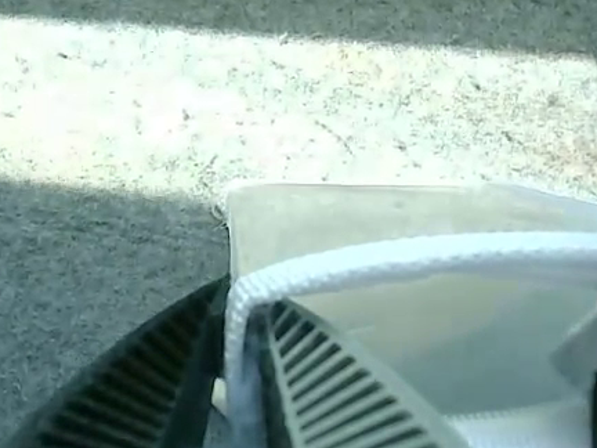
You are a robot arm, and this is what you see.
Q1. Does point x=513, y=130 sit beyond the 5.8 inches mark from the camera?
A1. yes

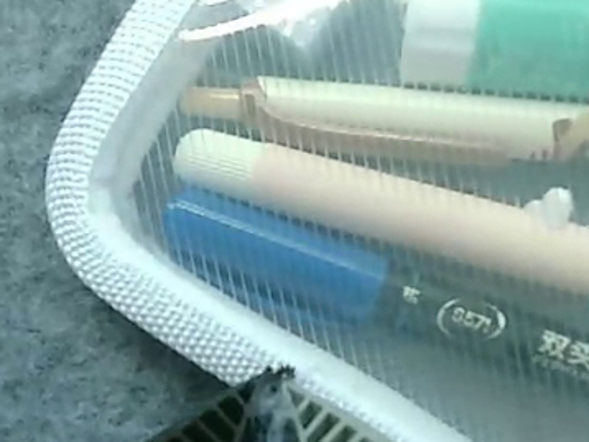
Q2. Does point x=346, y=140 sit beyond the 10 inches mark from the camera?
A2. no

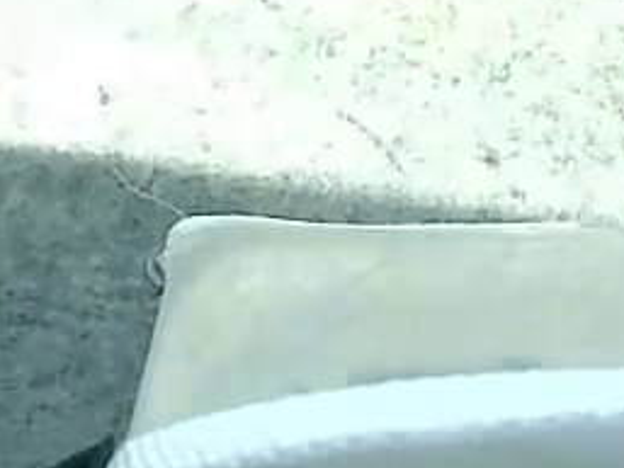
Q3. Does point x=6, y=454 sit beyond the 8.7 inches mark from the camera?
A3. yes

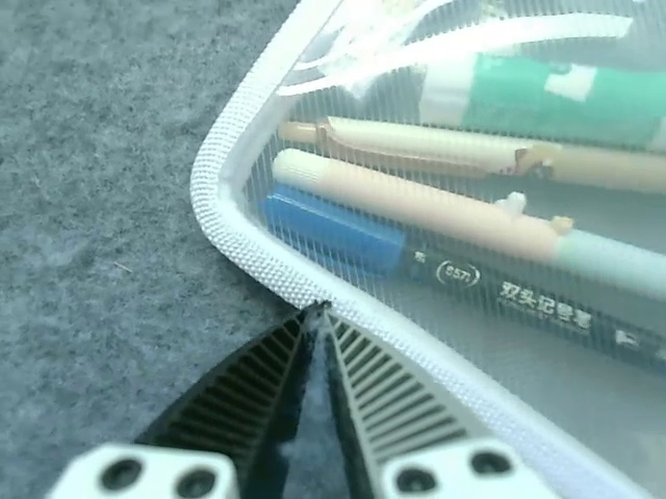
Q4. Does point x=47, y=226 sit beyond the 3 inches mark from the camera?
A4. yes

